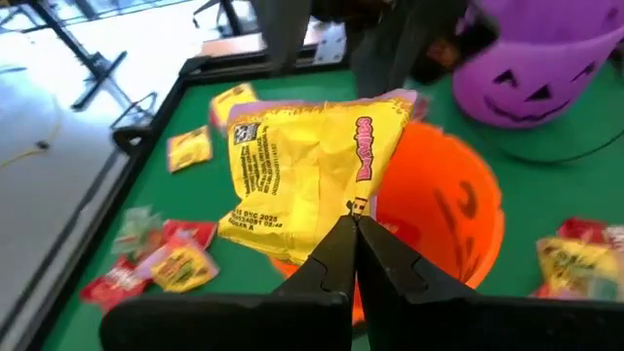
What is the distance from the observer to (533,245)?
0.325m

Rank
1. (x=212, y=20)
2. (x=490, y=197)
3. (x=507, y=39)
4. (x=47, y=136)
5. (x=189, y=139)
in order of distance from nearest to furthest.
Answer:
1. (x=490, y=197)
2. (x=507, y=39)
3. (x=189, y=139)
4. (x=47, y=136)
5. (x=212, y=20)

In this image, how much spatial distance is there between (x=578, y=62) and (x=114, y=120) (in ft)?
8.451

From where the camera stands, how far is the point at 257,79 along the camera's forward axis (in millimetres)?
613

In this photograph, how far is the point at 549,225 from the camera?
334 mm

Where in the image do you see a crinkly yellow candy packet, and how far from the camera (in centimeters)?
(307, 175), 12.7 centimeters

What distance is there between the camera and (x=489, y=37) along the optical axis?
6.99 inches

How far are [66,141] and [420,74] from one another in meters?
2.689

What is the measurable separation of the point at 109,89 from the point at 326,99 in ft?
8.716

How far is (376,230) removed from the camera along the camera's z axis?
3.61 inches

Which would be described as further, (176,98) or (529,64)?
(176,98)

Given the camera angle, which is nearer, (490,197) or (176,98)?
(490,197)

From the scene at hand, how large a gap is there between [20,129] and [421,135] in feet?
10.522

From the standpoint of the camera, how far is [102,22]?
131.97 inches

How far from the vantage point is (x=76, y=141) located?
2170 mm

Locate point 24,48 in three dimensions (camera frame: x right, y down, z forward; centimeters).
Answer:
(-302.9, -135.9, 327.0)

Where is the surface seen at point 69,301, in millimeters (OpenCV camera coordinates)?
(-315, 159, 401)

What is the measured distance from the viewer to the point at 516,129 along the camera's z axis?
416mm
